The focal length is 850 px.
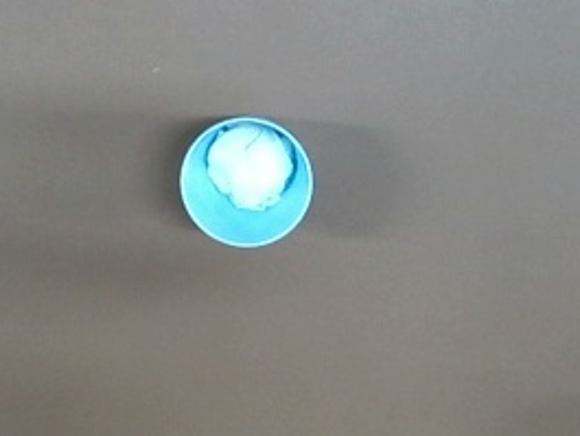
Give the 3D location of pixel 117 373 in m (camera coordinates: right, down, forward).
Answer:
(-0.126, 0.113, 0.610)

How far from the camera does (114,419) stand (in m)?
0.620

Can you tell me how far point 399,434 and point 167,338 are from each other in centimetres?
18.2

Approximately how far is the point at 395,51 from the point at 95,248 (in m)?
0.243

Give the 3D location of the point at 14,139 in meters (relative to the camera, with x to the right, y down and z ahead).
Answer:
(-0.187, -0.054, 0.566)

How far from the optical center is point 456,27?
543 mm

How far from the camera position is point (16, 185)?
575mm

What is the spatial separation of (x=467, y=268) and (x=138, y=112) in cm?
24.6

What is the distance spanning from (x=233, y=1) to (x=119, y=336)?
24.7cm

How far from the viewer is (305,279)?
0.589 metres

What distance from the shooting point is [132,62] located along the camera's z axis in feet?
1.812

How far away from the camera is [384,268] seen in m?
0.586

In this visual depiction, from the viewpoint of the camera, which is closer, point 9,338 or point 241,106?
point 241,106

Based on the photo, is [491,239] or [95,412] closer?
[491,239]

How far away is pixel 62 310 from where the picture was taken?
0.598 metres

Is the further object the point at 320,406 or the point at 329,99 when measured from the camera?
the point at 320,406

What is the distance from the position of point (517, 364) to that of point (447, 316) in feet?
0.203

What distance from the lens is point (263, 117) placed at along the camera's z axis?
1.840 ft

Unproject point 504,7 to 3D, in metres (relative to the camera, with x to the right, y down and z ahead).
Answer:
(0.135, -0.133, 0.539)

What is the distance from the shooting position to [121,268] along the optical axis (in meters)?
0.590

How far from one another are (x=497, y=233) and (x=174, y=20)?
0.257m
